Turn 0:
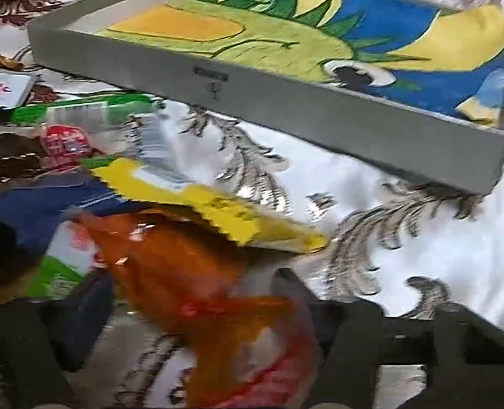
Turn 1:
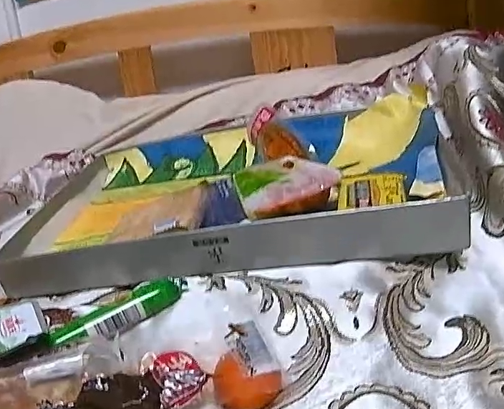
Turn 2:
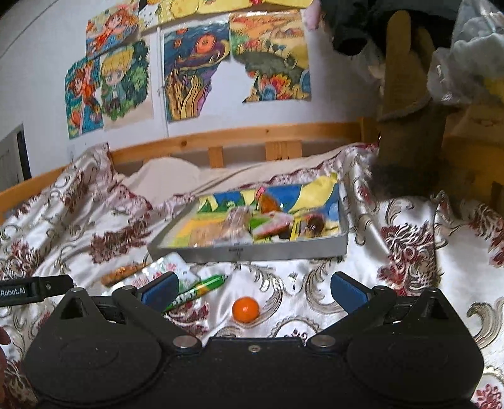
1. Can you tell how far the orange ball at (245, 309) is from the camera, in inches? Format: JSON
{"result_in": 10.5}
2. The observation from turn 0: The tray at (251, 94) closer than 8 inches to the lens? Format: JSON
{"result": false}
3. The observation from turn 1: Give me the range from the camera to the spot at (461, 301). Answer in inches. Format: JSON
{"result_in": 11.8}
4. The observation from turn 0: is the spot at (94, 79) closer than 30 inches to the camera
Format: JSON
{"result": true}
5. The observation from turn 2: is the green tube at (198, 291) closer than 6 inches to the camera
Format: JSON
{"result": false}
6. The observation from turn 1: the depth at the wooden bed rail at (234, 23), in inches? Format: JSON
{"result_in": 29.0}
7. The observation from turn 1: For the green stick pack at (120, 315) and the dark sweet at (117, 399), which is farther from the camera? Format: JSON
{"result": "green stick pack"}
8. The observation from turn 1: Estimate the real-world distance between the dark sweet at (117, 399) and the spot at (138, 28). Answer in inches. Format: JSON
{"result_in": 24.5}
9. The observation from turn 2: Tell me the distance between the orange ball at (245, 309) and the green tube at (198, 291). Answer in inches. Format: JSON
{"result_in": 3.2}
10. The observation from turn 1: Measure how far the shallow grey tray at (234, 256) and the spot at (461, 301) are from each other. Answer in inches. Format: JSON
{"result_in": 5.7}
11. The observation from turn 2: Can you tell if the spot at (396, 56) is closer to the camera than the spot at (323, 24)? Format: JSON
{"result": true}
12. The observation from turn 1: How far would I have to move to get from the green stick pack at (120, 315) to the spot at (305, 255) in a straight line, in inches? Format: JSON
{"result_in": 4.8}
